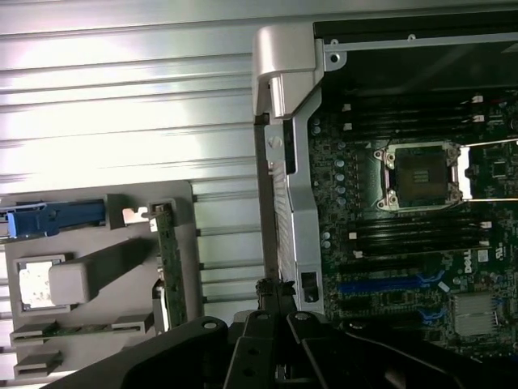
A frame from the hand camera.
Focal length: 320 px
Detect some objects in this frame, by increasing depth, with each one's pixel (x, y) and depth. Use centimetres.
- blue plastic part: [38, 219]; 22.0 cm
- black RAM slot: [357, 110]; 34.5 cm
- black RAM slot: [366, 117]; 34.6 cm
- black RAM slot: [355, 134]; 34.8 cm
- blue plastic part: [428, 318]; 34.8 cm
- black RAM slot: [401, 123]; 34.9 cm
- black RAM slot: [464, 243]; 35.1 cm
- metal CPU socket: [416, 177]; 35.1 cm
- green computer motherboard: [416, 196]; 35.2 cm
- black RAM slot: [405, 234]; 35.2 cm
- black RAM slot: [431, 241]; 35.2 cm
- black RAM slot: [392, 224]; 35.2 cm
- black RAM slot: [360, 266]; 35.3 cm
- black RAM slot: [444, 219]; 35.3 cm
- gray parts tray: [129, 294]; 36.5 cm

